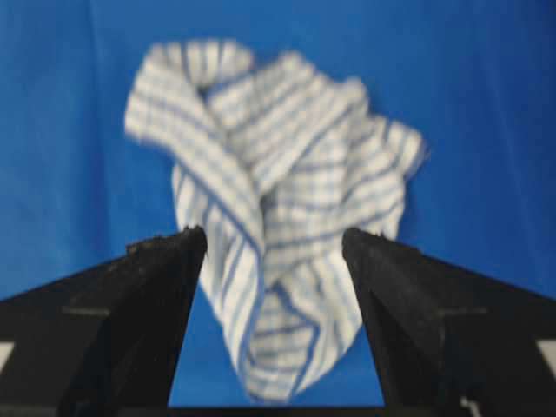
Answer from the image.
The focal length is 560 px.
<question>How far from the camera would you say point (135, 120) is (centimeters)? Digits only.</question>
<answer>36.9</answer>
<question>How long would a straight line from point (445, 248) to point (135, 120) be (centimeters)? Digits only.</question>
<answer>21.8</answer>
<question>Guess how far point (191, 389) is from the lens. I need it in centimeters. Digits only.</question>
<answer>33.5</answer>
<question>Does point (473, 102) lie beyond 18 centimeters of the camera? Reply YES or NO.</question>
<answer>YES</answer>
